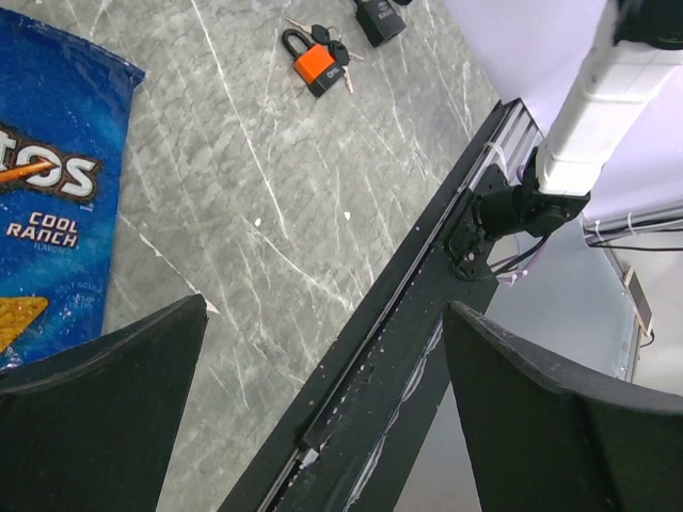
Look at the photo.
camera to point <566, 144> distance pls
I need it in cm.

I'd estimate 39.6 cm.

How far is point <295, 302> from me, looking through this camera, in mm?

Estimated at 389 mm.

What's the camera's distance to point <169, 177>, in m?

Around 0.338 m.

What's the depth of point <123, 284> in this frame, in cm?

Point <123, 284> sits about 30.3 cm away.

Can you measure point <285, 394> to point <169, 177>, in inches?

Best guess: 8.2 in.

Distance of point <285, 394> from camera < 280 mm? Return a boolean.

false

